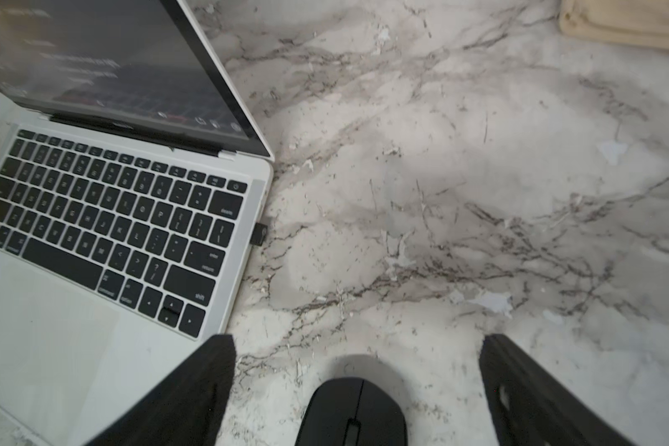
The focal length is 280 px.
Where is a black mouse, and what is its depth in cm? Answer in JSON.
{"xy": [352, 415], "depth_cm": 14.5}
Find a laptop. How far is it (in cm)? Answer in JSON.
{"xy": [99, 248], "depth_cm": 21.7}
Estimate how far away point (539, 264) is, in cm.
15.5
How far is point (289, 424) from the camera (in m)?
0.16
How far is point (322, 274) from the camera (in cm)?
18.1
